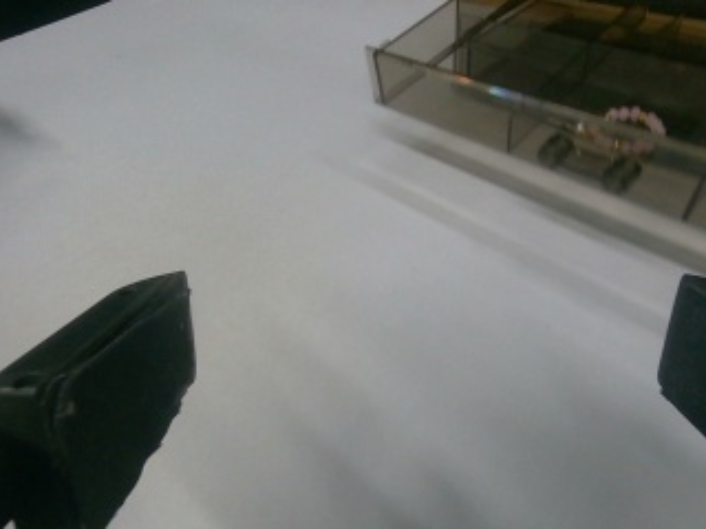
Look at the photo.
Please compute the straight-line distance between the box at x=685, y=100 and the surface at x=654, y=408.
Approximately 138 mm.
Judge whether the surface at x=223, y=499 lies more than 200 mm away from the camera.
No.
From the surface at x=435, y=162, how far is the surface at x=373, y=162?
Approximately 34 mm.
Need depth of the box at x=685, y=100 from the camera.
Approximately 202 mm.
